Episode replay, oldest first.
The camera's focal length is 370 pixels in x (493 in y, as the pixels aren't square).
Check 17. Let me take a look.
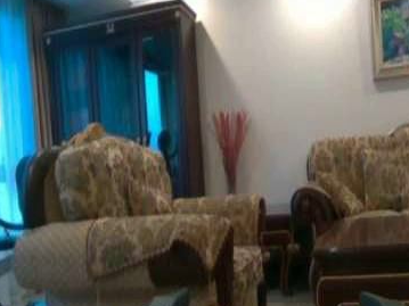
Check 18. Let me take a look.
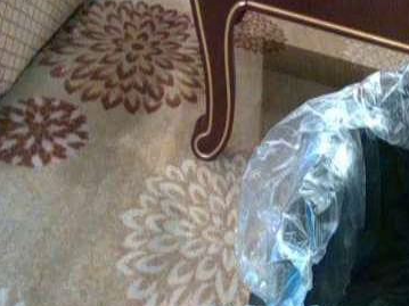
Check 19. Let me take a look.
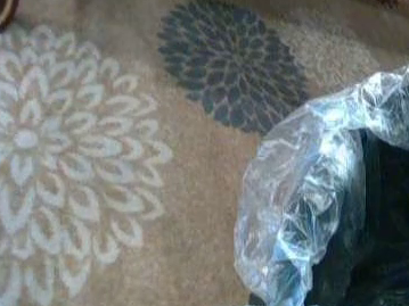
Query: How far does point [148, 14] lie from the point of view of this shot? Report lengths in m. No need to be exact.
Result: 0.9 meters
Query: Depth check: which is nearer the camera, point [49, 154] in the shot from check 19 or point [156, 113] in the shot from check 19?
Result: point [49, 154] in the shot from check 19
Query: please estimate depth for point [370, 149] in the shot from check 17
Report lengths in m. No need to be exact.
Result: 3.1 meters
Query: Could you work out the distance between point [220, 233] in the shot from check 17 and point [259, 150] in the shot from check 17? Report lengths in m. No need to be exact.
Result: 2.3 meters
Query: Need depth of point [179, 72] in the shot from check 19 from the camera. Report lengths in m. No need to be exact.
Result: 0.8 meters
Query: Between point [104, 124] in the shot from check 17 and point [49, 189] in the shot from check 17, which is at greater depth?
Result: point [104, 124] in the shot from check 17
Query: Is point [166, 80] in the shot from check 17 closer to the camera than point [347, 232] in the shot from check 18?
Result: no
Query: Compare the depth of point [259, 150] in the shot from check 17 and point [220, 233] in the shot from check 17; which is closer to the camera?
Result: point [220, 233] in the shot from check 17
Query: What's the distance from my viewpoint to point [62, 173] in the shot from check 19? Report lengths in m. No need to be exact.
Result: 0.6 meters
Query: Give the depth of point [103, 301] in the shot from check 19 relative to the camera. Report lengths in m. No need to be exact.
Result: 0.5 meters
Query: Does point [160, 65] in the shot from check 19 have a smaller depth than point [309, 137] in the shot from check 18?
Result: no
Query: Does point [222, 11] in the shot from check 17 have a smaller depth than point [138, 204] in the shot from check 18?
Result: no
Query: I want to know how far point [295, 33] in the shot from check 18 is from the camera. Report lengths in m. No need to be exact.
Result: 1.5 meters
